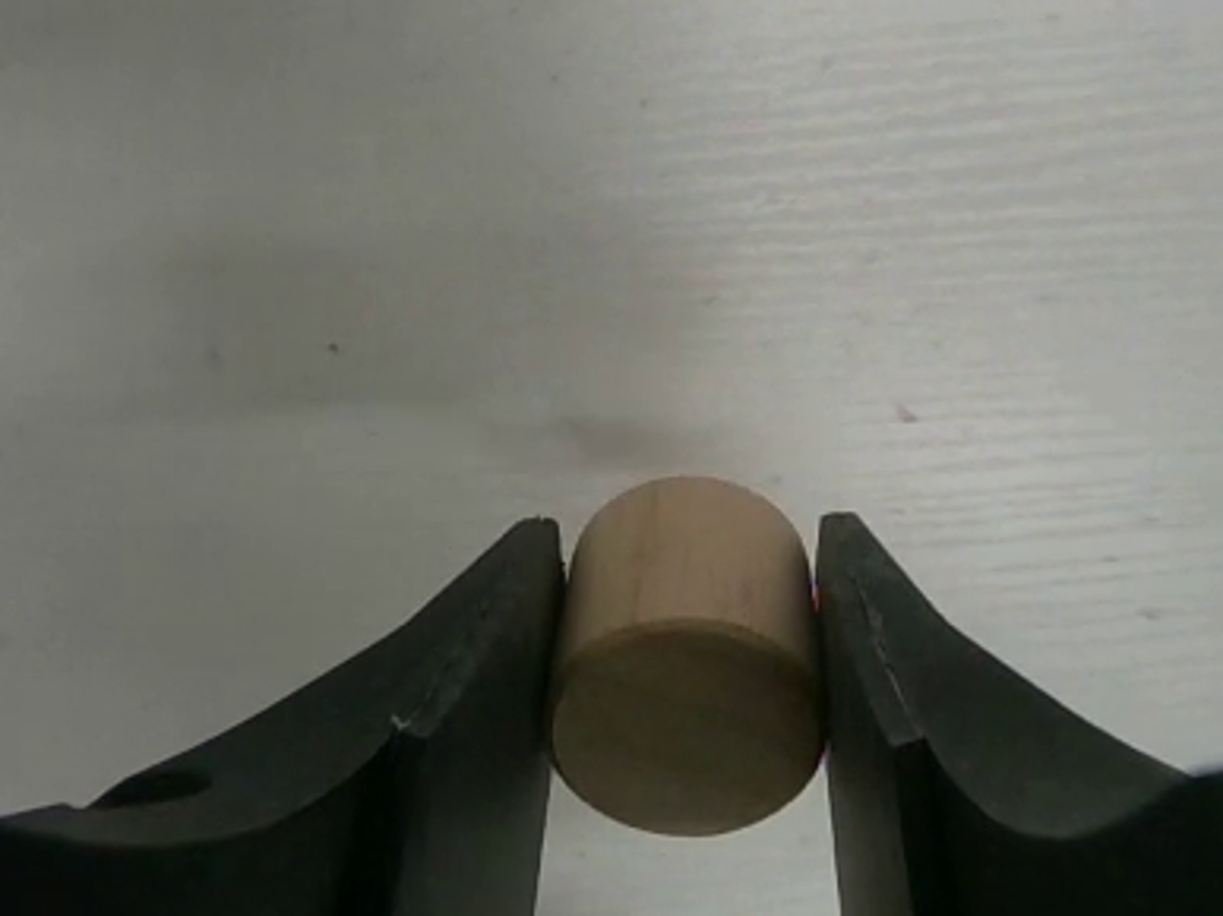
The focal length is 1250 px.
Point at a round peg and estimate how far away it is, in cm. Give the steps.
Location: (684, 674)
Endpoints: (687, 478), (687, 835)
Apparent size = 835 - 478 = 357 px
Actual size ~ 3.9 cm
Depth = focal length * actual size / apparent size = 1250 * 3.9 / 357 = 13.7 cm
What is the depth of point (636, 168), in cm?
16.5
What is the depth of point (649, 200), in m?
0.167
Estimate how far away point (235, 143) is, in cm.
15.6
